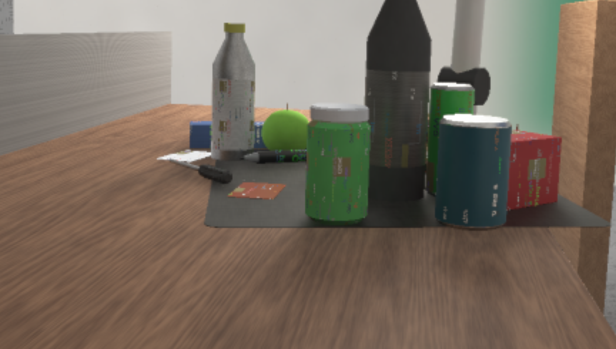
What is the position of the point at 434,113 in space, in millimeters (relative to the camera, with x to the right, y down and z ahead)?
(149, -73, 948)

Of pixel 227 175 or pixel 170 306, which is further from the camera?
pixel 227 175

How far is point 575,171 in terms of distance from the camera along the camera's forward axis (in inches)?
100.24

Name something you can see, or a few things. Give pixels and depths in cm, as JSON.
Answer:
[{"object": "jar", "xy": [337, 163], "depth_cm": 80.2}, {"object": "bottle", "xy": [398, 84], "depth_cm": 90.9}, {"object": "card", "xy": [257, 191], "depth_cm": 96.7}, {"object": "marker", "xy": [277, 157], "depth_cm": 115.7}]

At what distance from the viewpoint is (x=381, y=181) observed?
3.064 feet

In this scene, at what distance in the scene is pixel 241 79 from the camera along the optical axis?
3.792ft

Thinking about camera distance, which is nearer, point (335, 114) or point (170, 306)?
point (170, 306)

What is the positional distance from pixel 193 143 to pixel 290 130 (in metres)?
0.176

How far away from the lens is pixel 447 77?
1.176 meters

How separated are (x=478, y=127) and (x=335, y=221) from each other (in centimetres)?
17.0

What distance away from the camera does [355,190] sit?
2.667 ft

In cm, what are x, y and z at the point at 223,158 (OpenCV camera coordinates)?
(-12.1, -2.3, 117.6)

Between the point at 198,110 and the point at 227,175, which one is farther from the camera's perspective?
the point at 198,110

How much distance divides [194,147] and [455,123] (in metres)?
0.582

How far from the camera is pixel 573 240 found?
253.0 centimetres

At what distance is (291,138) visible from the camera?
119.3 centimetres

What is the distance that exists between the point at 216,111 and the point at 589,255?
1652 millimetres

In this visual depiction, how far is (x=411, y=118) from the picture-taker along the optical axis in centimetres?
91.8
